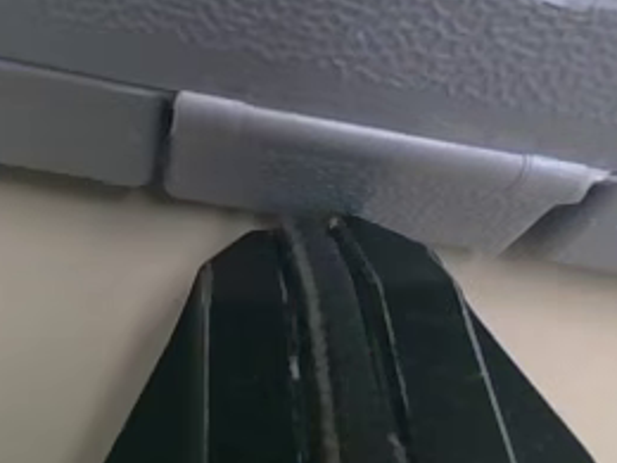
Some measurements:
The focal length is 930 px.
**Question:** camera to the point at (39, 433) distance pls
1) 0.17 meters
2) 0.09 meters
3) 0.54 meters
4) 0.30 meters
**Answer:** 2)

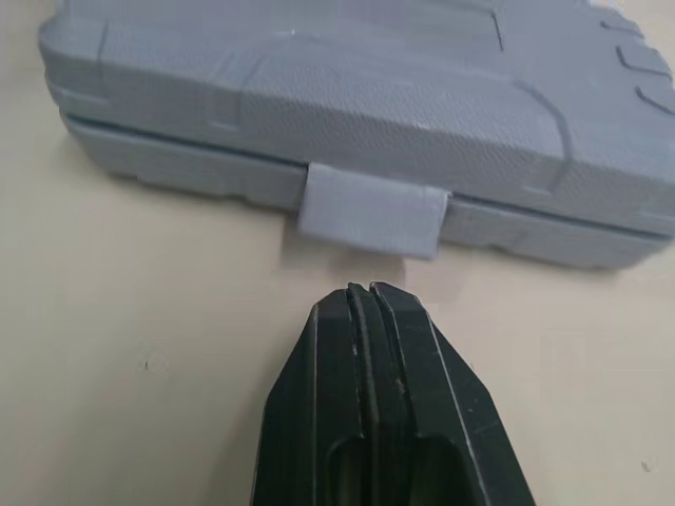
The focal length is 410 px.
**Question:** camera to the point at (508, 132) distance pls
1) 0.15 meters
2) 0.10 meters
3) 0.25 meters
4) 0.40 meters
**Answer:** 2)

